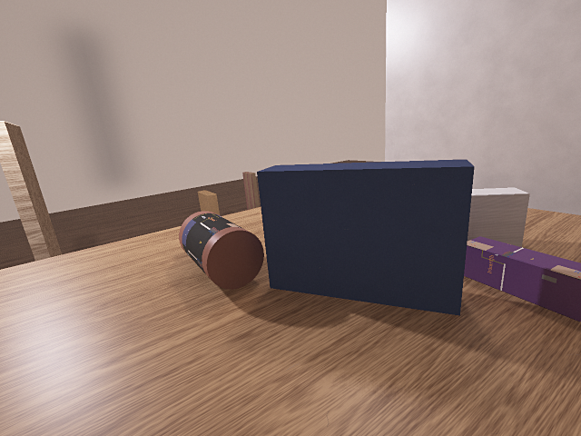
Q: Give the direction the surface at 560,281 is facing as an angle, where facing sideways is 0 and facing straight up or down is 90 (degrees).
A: 0
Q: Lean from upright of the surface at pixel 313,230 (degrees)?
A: 0
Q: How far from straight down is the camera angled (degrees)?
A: 73
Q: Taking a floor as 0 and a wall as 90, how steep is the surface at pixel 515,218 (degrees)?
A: 90
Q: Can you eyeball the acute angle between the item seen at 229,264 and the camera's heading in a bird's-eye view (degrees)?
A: 32
